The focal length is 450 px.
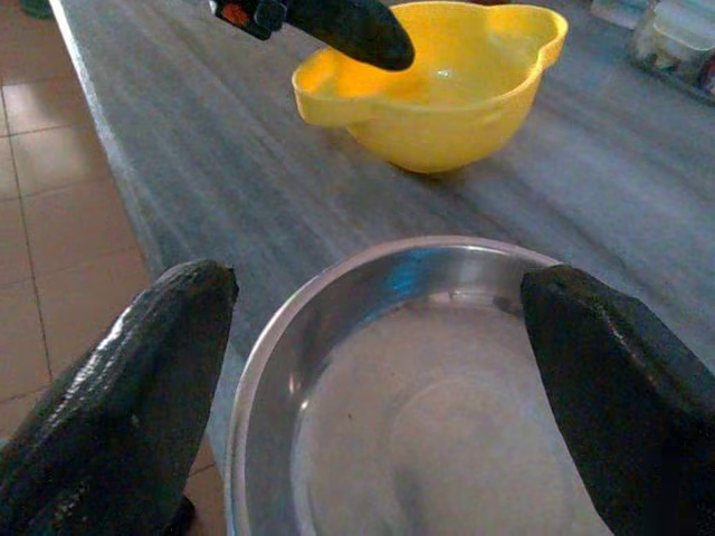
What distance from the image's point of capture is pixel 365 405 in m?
0.173

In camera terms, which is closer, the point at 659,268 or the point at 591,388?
the point at 591,388

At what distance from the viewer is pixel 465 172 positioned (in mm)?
288

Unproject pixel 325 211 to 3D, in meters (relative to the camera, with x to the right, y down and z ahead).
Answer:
(-0.018, -0.027, 0.260)

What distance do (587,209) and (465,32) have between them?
0.143 metres

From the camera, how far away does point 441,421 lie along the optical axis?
0.561 ft

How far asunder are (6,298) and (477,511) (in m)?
1.078

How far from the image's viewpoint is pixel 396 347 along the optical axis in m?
0.187

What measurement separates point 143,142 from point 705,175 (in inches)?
14.81

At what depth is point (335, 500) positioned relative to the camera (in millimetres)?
152

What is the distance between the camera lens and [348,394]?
17.5cm

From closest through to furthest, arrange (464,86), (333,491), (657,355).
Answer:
(657,355) < (333,491) < (464,86)

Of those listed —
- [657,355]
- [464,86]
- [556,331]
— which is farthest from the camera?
[464,86]

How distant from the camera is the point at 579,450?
7.8 centimetres

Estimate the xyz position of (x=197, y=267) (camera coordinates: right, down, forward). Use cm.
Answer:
(-3.2, 0.2, 8.8)

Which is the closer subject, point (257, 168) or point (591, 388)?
point (591, 388)

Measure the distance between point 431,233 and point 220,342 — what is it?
17.7cm

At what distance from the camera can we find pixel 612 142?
1.053 ft

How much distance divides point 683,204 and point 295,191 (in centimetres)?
24.0

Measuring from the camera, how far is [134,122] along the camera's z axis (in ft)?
1.028

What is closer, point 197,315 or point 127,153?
point 197,315

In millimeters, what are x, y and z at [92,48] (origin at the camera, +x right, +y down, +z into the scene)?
(-225, -177, 380)

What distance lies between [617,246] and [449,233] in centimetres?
9.5
